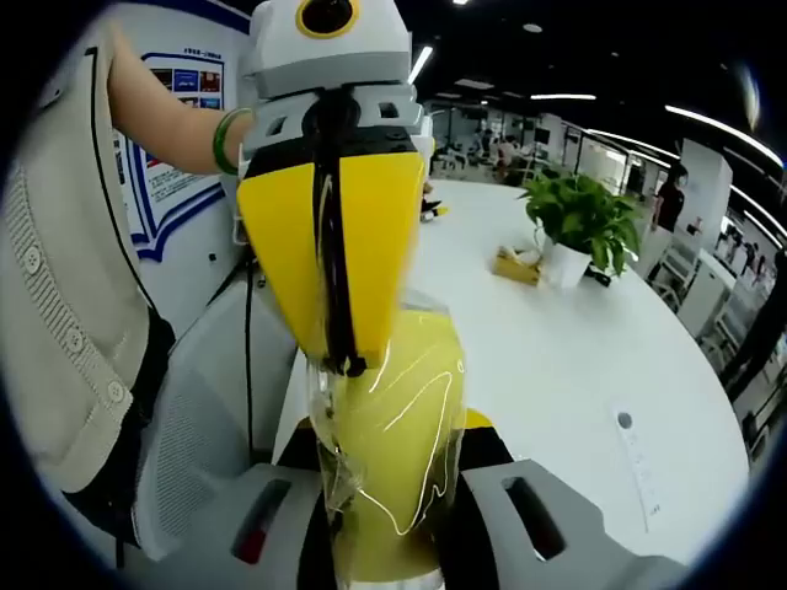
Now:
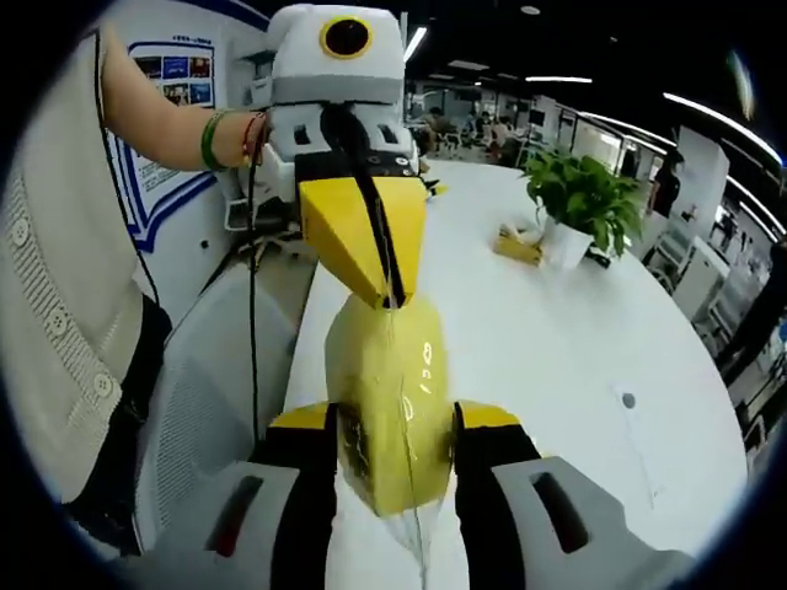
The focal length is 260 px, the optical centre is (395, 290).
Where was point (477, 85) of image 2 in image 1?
[484, 104]
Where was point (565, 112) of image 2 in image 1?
[570, 129]
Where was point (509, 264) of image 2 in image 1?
[507, 285]
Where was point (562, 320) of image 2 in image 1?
[558, 339]
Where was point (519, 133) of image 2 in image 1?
[525, 151]
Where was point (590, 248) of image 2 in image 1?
[590, 267]
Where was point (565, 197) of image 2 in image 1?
[561, 218]
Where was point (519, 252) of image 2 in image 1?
[517, 273]
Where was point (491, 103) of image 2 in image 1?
[497, 122]
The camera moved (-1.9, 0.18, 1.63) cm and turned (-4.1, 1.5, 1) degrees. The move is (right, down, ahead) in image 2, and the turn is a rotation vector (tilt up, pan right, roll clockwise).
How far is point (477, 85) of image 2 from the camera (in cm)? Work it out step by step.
Match in image 1: (484, 104)
Lens distortion: too large to triangulate
Depth by eye ≈ 404.0 cm
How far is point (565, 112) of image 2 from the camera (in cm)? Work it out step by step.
Match in image 1: (570, 129)
Lens distortion: too large to triangulate
Depth by eye ≈ 375.1 cm
